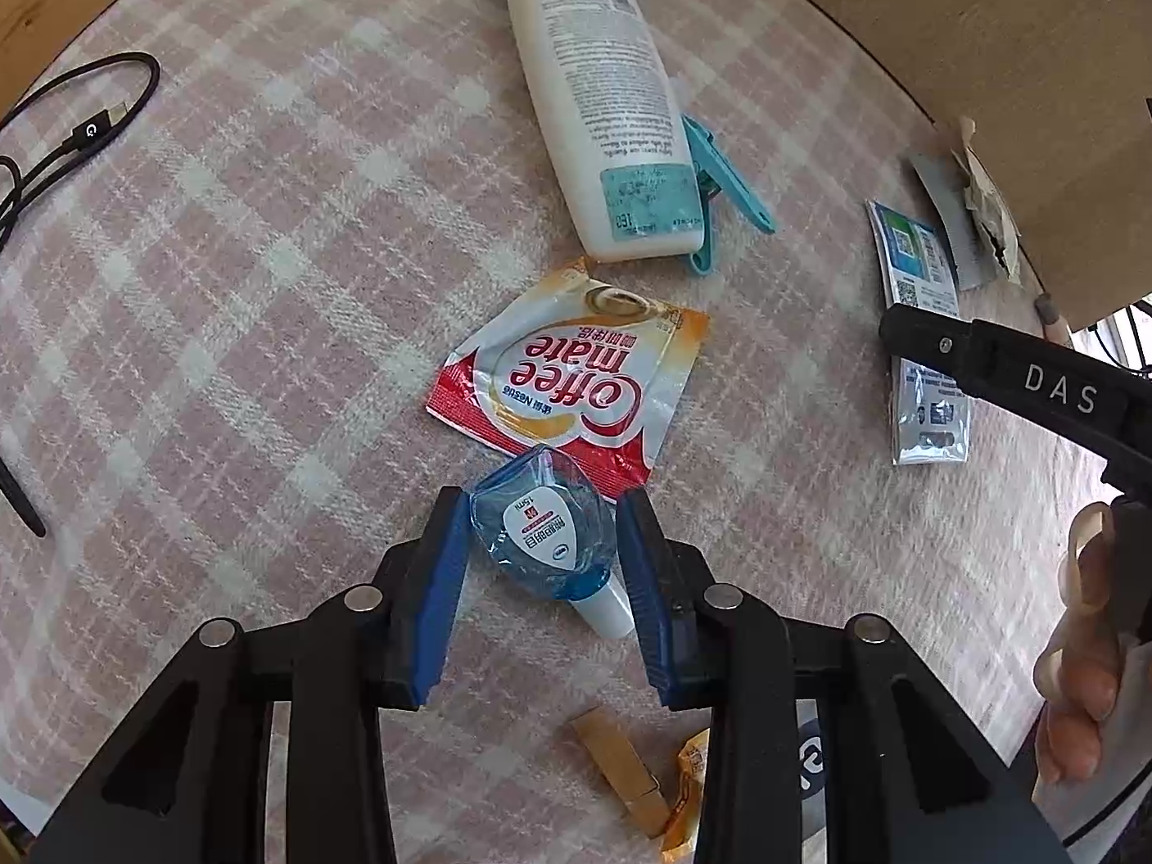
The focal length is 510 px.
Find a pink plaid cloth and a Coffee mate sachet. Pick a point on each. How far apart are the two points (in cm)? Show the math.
Pink plaid cloth: at (241, 272), depth ≈ 13.2 cm
Coffee mate sachet: at (576, 378), depth ≈ 13.9 cm
Difference in the image plane ≈ 10.5 cm
Depth difference = 13.9 - 13.2 = 0.7 cm
Straight-line distance = √(difference in the image plane² + depth difference²) = √(10.5² + 0.7²) = 10.5 cm
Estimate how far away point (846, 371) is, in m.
0.176
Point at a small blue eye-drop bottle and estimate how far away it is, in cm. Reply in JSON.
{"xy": [544, 536], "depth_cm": 11.6}
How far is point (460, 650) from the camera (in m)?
0.123
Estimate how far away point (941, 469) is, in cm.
18.2
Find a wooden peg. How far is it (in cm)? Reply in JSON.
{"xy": [623, 773], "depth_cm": 11.6}
